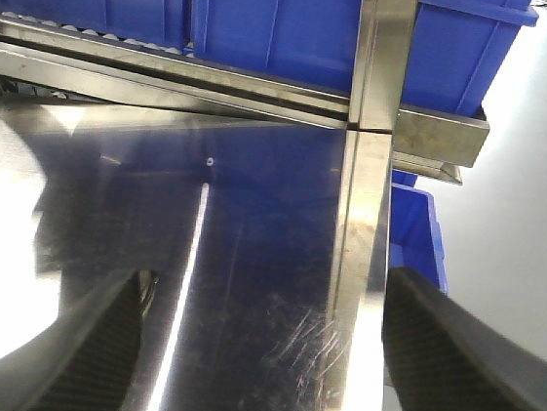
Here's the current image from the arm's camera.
depth at the spot at pixel (173, 112) = 69.3 centimetres
the spot at pixel (256, 330) depth estimate = 39.5 centimetres
depth of the spot at pixel (527, 145) = 204.3 centimetres
range to the spot at pixel (34, 256) = 45.6 centimetres
farther one between the spot at pixel (529, 96) and the spot at pixel (243, 194) = The spot at pixel (529, 96)
the spot at pixel (319, 30) camera distance = 68.1 centimetres
true distance the spot at pixel (173, 112) to the spot at pixel (529, 96) = 225.4 centimetres
